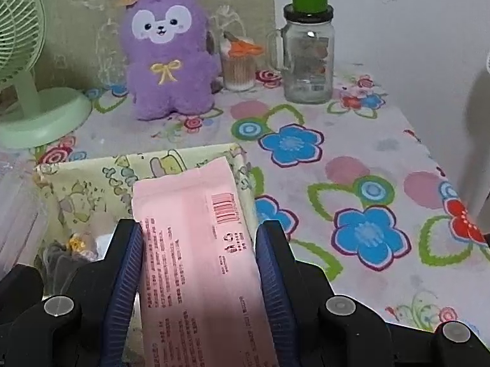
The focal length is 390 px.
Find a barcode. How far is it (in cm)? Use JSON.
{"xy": [224, 209], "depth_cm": 12.9}
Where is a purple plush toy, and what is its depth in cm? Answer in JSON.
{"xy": [171, 69], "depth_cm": 55.6}
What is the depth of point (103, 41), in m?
0.672
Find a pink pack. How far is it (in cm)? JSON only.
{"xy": [210, 353], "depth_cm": 9.7}
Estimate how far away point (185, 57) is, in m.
0.558
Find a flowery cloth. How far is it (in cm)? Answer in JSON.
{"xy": [362, 201], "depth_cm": 39.0}
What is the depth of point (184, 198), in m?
0.136
